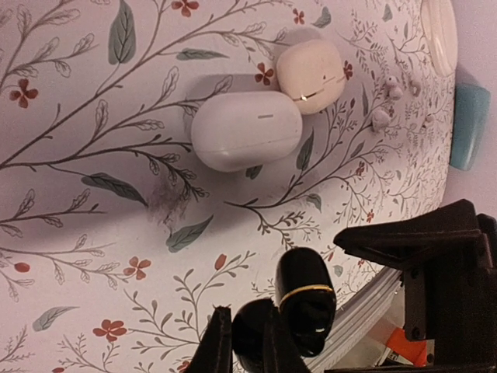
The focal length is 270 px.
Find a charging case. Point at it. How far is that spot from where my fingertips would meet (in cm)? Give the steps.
Where the fingertips would meet: at (247, 317), depth ≈ 9.4 cm
Charging case: at (245, 130), depth ≈ 12.3 cm
Ahead = object depth - fingertip depth = 12.3 - 9.4 = 2.9 cm
Right of the fingertips ≈ -0.1 cm
Down from the fingertips ≈ -7.7 cm
Distance = √(ahead² + right² + down²) = √(2.9² + (-0.1)² + (-7.7)²) = 8.2 cm
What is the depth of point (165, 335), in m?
0.151
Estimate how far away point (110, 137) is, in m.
0.108
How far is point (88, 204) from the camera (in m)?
0.108
